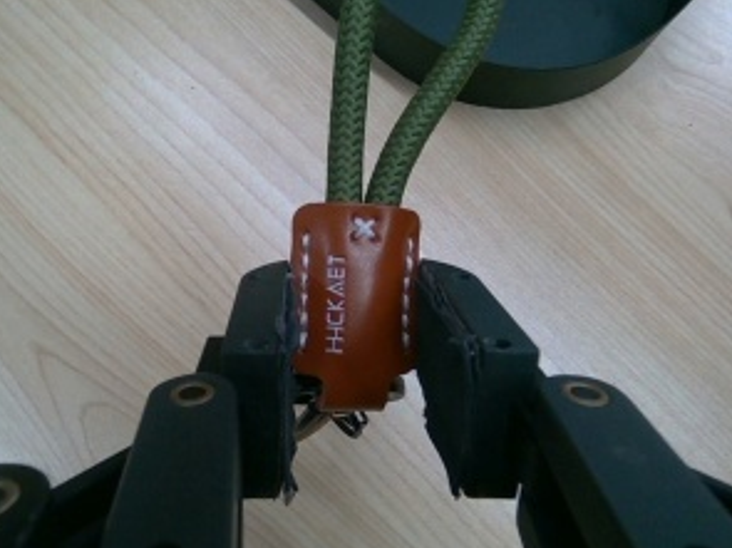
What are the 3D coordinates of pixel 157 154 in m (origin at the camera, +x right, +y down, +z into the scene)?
(-0.086, -0.049, 0.215)

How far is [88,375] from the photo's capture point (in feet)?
0.636

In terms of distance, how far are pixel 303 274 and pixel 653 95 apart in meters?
0.207

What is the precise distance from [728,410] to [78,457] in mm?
241

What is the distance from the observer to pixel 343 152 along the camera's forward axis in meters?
0.101

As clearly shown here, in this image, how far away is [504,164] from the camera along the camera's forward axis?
0.745 ft

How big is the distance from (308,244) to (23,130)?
7.21 inches

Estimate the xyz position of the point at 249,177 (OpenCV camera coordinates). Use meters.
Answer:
(-0.048, -0.039, 0.216)

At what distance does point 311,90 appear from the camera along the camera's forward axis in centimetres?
22.7

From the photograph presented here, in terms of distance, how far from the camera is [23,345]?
19.4cm

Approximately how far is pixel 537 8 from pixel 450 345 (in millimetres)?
213

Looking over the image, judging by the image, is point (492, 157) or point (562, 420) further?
point (492, 157)

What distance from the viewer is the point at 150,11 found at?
0.229 m

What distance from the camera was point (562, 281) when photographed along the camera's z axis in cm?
21.8

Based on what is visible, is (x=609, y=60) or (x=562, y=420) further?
(x=609, y=60)

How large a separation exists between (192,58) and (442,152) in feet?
0.376

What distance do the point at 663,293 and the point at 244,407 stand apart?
0.646ft

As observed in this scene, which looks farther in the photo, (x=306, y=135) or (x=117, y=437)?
(x=306, y=135)

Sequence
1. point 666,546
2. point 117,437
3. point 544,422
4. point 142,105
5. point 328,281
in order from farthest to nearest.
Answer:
1. point 142,105
2. point 117,437
3. point 328,281
4. point 544,422
5. point 666,546

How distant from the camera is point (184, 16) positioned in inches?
9.06

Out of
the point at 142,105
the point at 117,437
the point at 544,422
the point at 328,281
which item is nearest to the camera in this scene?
the point at 544,422

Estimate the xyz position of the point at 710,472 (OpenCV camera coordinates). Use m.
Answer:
(0.124, 0.072, 0.208)

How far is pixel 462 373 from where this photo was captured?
79mm
